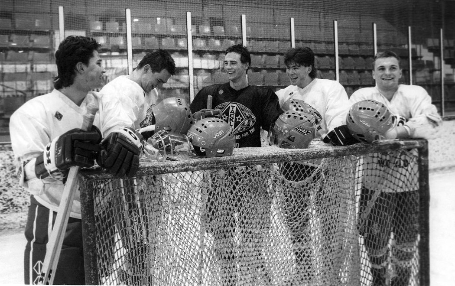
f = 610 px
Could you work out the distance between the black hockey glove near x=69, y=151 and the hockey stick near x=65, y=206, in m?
Just about 0.316 m.
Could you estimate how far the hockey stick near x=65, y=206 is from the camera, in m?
Somewhere near 3.006 m.
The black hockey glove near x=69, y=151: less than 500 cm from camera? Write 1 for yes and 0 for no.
1
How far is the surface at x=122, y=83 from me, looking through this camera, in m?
Its depth is about 4.429 m.
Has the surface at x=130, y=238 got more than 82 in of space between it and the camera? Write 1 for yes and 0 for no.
1
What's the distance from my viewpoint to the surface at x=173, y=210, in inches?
Around 128.8 in.
